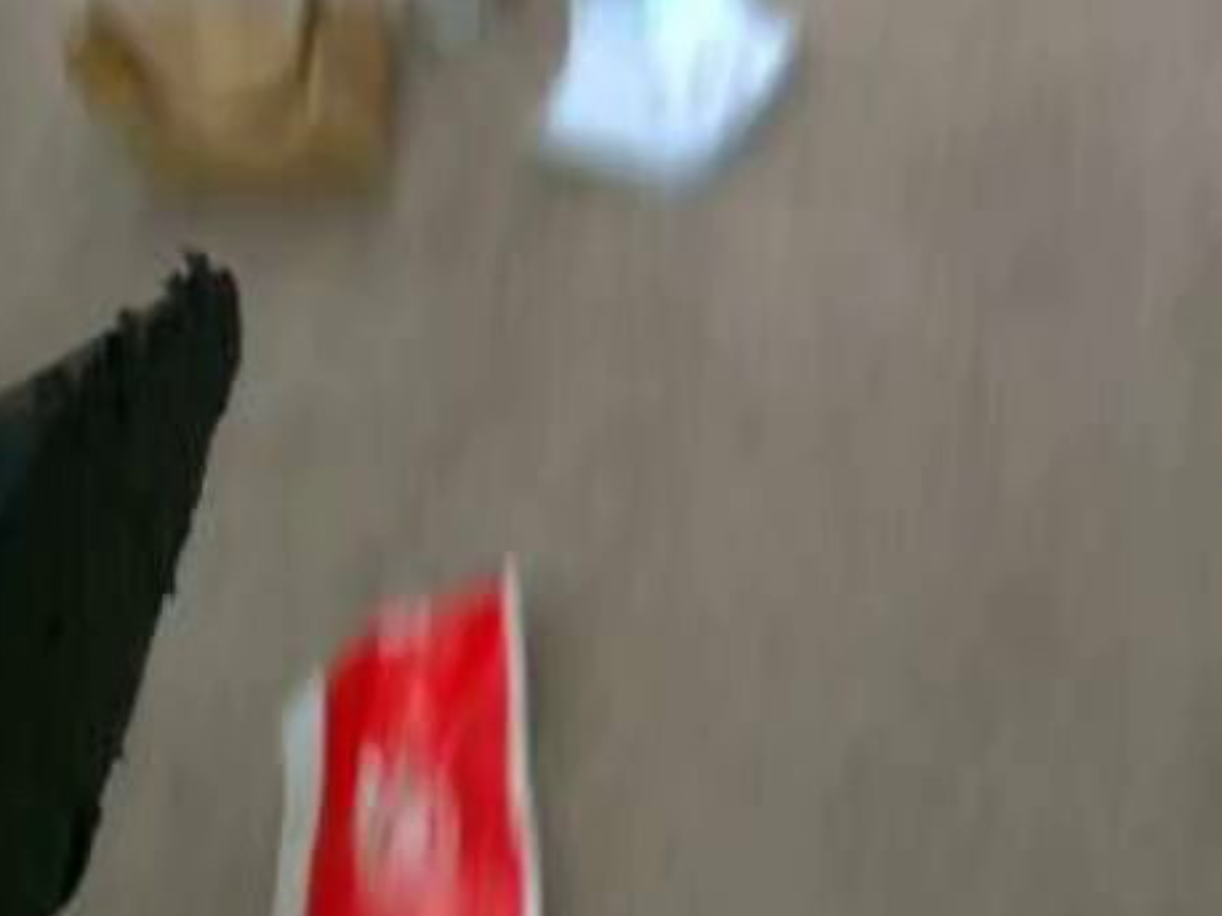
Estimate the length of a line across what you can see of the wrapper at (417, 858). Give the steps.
True span ~ 9.5 cm
Endpoints: (281, 862), (534, 855)
Span in pixels = sqrt((534 - 281)**2 + (862 - 855)**2) = 253 px
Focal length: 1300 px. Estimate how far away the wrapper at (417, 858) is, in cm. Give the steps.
Depth = focal length * true span / span in pixels = 1300 * 9.5 / 253 = 48.8 cm
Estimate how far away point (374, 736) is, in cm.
51.2
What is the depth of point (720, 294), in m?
0.60
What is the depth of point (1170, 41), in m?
0.60
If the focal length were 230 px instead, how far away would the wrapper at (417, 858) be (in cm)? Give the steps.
Depth = focal length * true span / span in pixels = 230 * 9.5 / 253 = 8.6 cm
